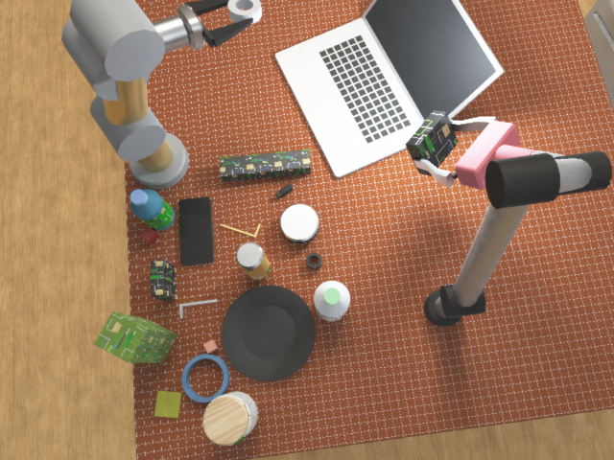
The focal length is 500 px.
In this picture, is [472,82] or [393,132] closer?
[472,82]

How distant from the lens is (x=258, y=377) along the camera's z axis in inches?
39.37

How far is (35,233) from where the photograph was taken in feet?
5.854

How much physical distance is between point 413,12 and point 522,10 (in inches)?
12.73

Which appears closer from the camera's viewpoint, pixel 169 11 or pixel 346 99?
pixel 346 99

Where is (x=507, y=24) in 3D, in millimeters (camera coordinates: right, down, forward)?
(484, -498, 1203)

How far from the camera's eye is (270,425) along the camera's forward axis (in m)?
0.990

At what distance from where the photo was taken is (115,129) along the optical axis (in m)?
0.902

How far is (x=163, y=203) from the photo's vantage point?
3.384 feet

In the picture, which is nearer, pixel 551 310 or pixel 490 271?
pixel 490 271

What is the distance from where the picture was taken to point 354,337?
1.028 meters

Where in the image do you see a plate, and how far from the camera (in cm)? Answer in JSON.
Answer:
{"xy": [268, 333], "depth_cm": 103.3}

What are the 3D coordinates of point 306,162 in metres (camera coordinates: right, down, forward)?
(-0.001, -0.148, 1.089)

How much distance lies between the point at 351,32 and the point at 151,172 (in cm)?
58.0

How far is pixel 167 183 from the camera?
110.3cm

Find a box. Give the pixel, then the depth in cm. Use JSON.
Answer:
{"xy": [265, 166], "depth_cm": 109.0}

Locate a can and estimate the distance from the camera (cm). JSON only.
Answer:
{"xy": [252, 261], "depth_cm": 94.0}

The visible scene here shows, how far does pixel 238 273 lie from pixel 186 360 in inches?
8.19

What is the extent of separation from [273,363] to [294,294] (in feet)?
0.477

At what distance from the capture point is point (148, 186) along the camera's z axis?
111.5 cm
